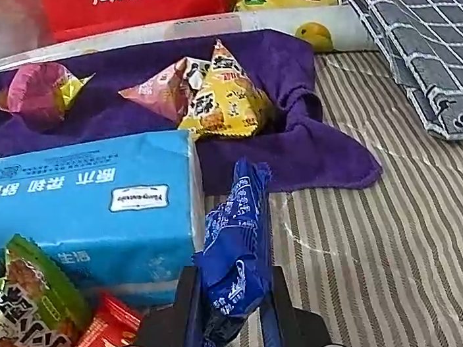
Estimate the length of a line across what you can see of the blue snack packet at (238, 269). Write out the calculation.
True size ≈ 2.0 cm
Endpoints: (198, 269), (270, 269)
Size in the image = 270 - 198 = 72 px
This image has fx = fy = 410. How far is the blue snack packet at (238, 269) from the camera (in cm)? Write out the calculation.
Distance = focal length · true size / size in the image = 410 · 2.0 / 72 = 11.4 cm
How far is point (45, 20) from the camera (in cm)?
50.0
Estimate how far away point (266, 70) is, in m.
0.377
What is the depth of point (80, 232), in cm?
17.3
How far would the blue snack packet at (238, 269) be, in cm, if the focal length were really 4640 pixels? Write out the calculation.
Distance = focal length · true size / size in the image = 4640 · 2.0 / 72 = 128.9 cm
